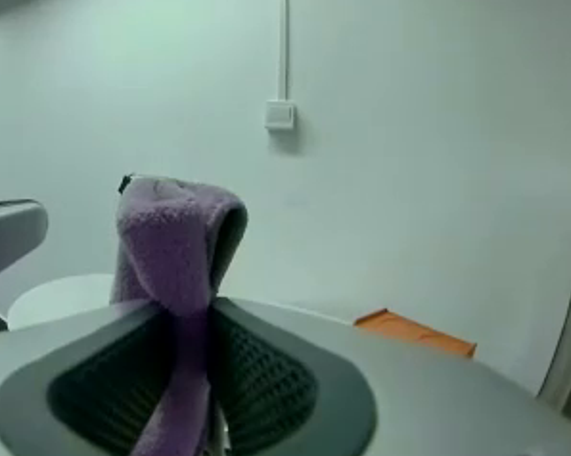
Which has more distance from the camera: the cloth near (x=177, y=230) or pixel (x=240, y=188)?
Pixel (x=240, y=188)

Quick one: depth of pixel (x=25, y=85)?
100 cm

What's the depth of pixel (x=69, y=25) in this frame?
91 cm

